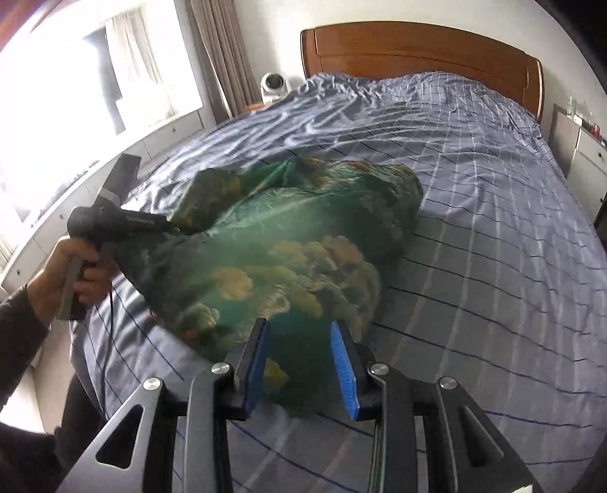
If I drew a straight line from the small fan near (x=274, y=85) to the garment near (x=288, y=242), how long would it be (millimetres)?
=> 2208 millimetres
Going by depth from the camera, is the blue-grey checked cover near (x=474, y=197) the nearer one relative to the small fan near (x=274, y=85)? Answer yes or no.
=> yes
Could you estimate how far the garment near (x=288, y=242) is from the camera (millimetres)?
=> 167 millimetres
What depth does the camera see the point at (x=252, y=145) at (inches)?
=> 24.8 inches
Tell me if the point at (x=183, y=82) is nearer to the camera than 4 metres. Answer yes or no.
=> yes
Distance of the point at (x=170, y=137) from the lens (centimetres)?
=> 169.8 centimetres
